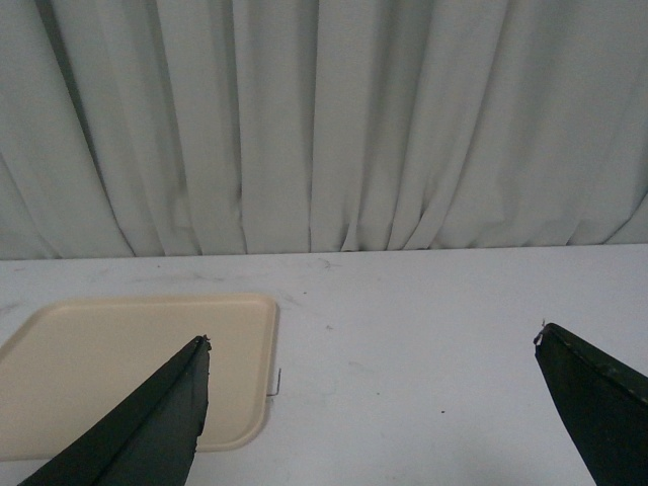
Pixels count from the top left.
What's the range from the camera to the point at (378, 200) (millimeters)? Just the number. 590
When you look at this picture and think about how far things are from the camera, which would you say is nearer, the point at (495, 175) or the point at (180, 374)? point at (180, 374)
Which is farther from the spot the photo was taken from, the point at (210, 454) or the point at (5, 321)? point at (5, 321)
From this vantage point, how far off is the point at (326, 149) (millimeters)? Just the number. 526
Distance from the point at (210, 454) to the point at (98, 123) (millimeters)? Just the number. 422
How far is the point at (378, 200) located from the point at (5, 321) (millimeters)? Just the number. 521
